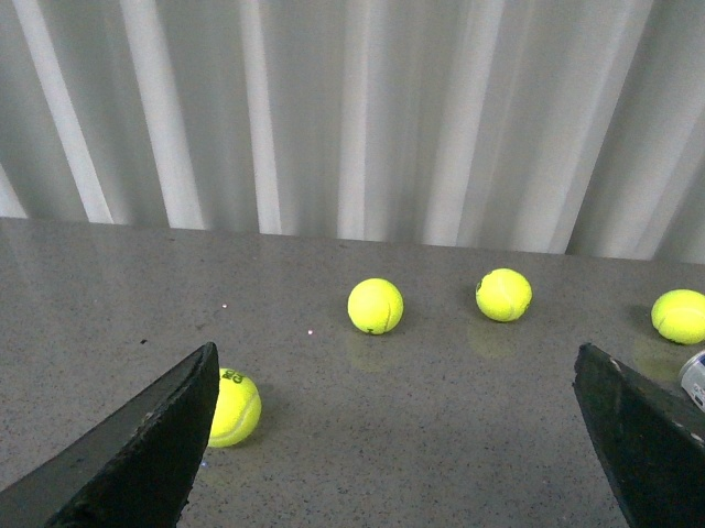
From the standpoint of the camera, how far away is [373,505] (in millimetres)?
352

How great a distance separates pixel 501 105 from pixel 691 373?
412 mm

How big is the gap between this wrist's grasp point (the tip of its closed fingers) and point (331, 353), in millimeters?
409

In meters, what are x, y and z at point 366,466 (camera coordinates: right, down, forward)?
(0.012, 0.171, 0.381)

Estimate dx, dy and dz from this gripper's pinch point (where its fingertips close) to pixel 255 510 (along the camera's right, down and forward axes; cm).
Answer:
(-8.5, 16.7, 24.0)

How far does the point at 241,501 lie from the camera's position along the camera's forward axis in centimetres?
34.8

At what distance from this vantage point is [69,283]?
1.945 ft

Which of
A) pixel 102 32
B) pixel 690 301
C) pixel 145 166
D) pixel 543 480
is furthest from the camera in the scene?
pixel 145 166

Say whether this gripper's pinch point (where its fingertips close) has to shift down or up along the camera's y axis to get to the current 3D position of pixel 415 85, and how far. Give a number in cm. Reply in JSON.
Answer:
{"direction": "up", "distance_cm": 28.6}

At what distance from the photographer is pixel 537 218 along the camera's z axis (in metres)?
0.714

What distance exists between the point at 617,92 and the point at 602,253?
0.875 feet

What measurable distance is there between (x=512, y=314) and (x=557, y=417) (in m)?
0.140

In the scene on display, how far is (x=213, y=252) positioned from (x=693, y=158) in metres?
0.733

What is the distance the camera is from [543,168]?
675 millimetres

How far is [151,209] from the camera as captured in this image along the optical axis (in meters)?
0.767

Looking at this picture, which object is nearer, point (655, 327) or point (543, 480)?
point (543, 480)

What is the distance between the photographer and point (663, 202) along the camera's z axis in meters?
0.676

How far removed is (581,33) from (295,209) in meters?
0.475

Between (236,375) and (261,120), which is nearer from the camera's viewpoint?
(236,375)

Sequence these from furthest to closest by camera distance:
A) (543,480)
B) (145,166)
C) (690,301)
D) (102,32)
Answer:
(145,166), (102,32), (690,301), (543,480)

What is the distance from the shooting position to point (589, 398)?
0.094 m

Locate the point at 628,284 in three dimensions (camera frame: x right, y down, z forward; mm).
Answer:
(428, 22, 676)

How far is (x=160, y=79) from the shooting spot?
1.996 feet

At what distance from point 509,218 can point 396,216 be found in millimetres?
192

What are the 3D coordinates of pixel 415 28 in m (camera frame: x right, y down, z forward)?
(0.085, -0.324, 0.583)

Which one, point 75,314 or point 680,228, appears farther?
point 680,228

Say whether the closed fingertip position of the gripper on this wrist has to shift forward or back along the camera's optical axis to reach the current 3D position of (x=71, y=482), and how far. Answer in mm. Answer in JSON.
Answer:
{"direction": "back", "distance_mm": 41}
